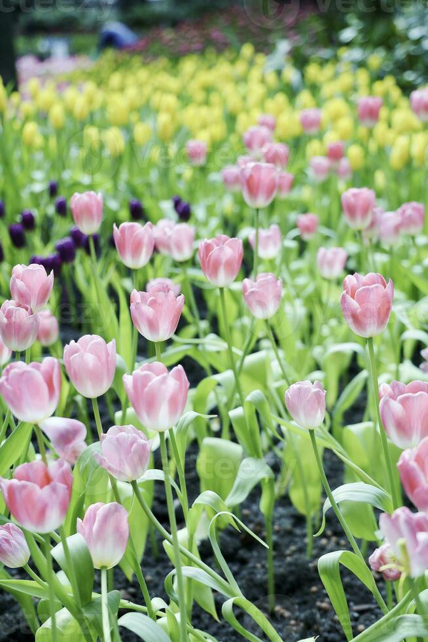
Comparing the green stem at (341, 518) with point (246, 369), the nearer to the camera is the green stem at (341, 518).
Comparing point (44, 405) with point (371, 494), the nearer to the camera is point (44, 405).
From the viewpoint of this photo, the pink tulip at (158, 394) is 965 millimeters away.
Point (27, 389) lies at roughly 952 millimeters from the camera.
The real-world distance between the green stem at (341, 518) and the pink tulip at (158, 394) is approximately 233 millimeters.
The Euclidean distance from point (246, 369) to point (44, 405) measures 668 millimeters.
